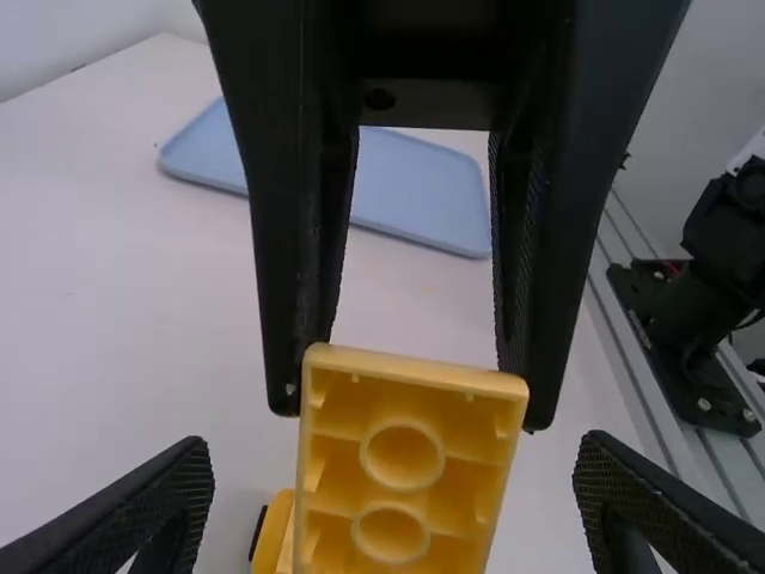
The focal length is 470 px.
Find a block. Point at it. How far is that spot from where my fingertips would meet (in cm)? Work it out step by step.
Where the fingertips would meet: at (395, 461), depth ≈ 9.5 cm
Block: at (403, 459), depth ≈ 7.2 cm
Ahead = object depth - fingertip depth = 7.2 - 9.5 = -2.3 cm
Right of the fingertips ≈ 0.1 cm
Down from the fingertips ≈ -0.8 cm
Distance = √(ahead² + right² + down²) = √((-2.3)² + 0.1² + (-0.8)²) = 2.4 cm
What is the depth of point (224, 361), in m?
0.329
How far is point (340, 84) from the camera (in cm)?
9.2
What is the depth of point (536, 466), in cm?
33.6
